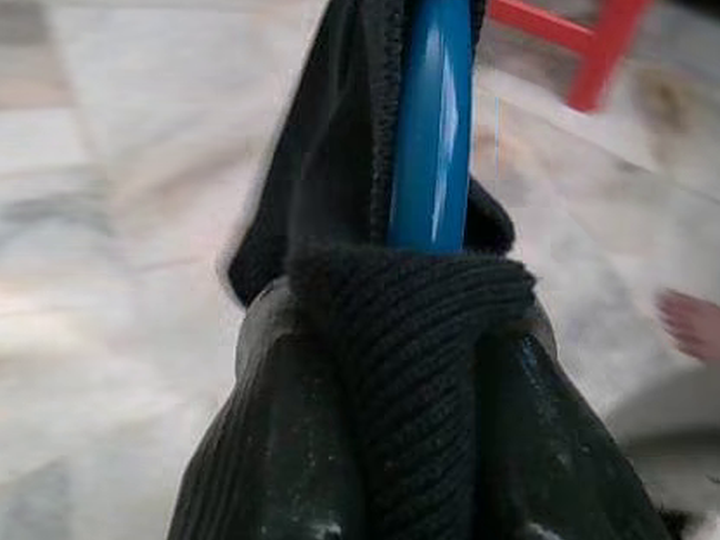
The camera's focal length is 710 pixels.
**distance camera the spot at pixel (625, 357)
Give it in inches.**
About 35.8 inches

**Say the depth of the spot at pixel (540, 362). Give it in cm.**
About 6.4 centimetres

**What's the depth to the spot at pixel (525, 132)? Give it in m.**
About 1.101 metres

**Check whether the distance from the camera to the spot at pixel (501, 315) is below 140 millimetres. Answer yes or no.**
Yes

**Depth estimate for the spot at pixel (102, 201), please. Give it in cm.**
About 87.7 centimetres

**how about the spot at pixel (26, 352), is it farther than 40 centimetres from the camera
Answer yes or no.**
Yes

